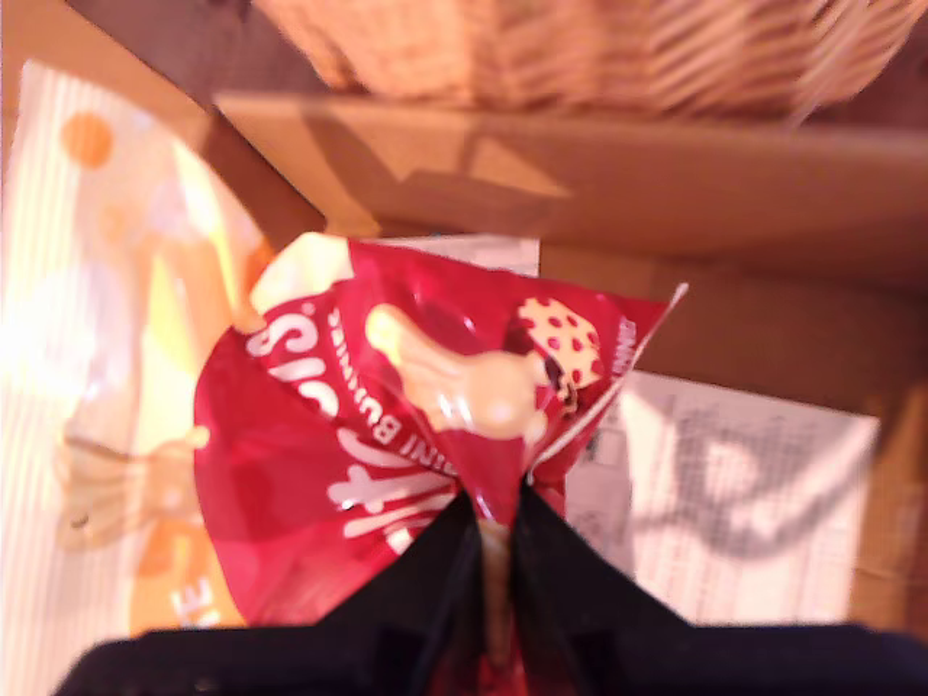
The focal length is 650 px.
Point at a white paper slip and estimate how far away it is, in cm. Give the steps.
Location: (514, 254)
Opposite edges: (380, 241), (539, 258)
Size in pixels = √((539 - 380)² + (258 - 241)²) = 160 px
Real size ≈ 5.8 cm
Depth = focal length · real size / size in pixels = 650 · 5.8 / 160 = 23.6 cm
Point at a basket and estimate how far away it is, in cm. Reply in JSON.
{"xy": [645, 57], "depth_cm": 14.1}
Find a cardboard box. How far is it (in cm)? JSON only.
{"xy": [793, 232], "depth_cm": 17.4}
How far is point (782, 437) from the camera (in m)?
0.18
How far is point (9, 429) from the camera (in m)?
0.11
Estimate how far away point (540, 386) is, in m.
0.12
